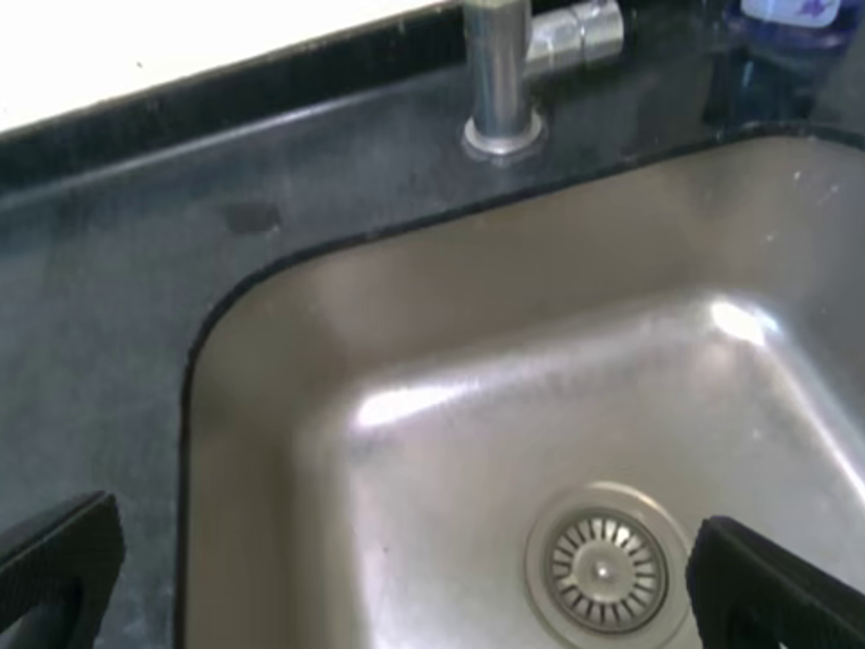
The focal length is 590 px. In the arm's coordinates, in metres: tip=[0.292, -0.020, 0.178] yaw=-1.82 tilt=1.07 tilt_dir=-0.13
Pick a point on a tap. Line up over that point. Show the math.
Tap: pixel (501, 82)
Spot straight below the gripper: (492, 622)
Error right in the picture ≈ 0.024 m
Error up in the picture ≈ 0.289 m
Picture right, in the arm's axes = (cos(yaw), sin(yaw)) = (cos(-1.82), sin(-1.82)) = (-0.247, -0.969)
Picture up, in the arm's axes = (-sin(yaw), cos(yaw)) = (0.969, -0.247)
Move = error right × picture right + error up × picture up = 0.024 × (-0.247, -0.969) + 0.289 × (0.969, -0.247) = (0.274, -0.095) m
Target = tip + move = (0.292, -0.020) + (0.274, -0.095) = (0.566, -0.115) m
Distance to move = √(0.274² + (-0.095)²) = 0.290 m
Lined up already (within 0.02 m)? 0.290 ≥ 0.02, so no
